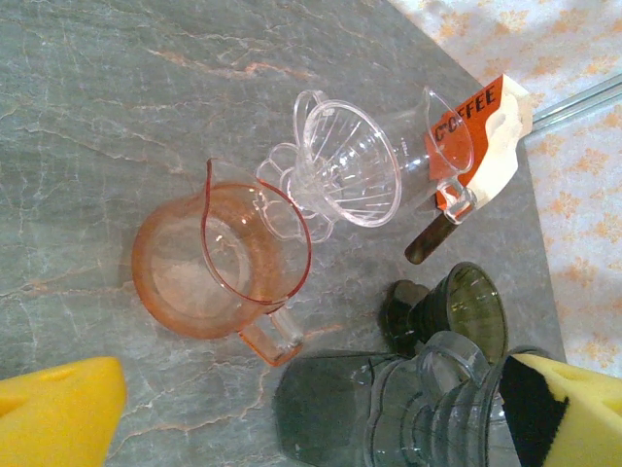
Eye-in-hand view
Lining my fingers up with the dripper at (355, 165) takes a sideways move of 4 cm right.
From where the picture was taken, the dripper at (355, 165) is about 34 cm away.
